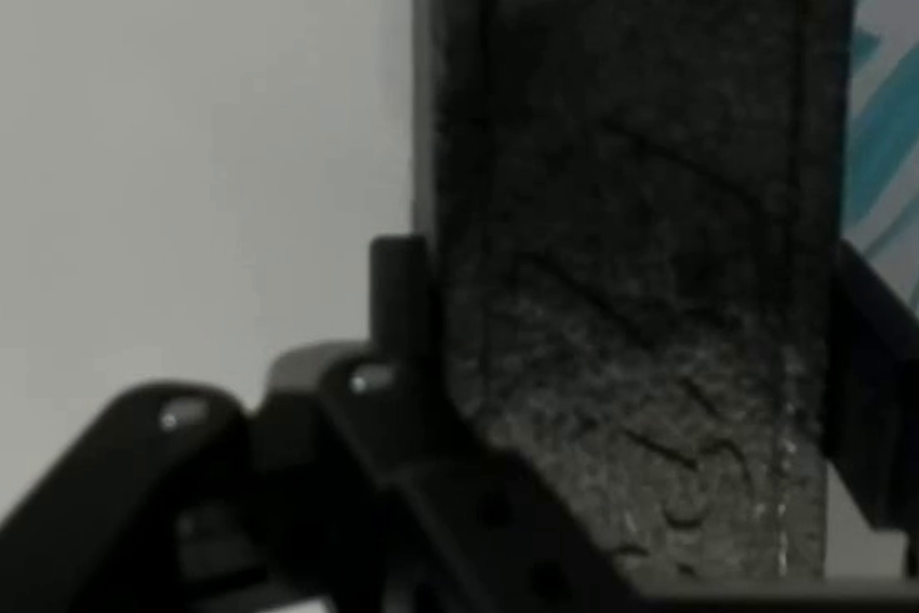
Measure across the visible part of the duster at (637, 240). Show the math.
True span ~ 4.8 cm
Edges: (422, 228), (834, 251)
Apparent span = sqrt((834 - 422)**2 + (251 - 228)**2) = 413 px
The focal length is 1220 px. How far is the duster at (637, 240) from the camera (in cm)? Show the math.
Distance = focal length * true span / apparent span = 1220 * 4.8 / 413 = 14.2 cm
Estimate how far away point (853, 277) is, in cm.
14.9
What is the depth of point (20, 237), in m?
0.186
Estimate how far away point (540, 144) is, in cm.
14.0
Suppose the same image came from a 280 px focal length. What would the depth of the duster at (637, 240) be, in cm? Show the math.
Distance = focal length * true span / apparent span = 280 * 4.8 / 413 = 3.3 cm
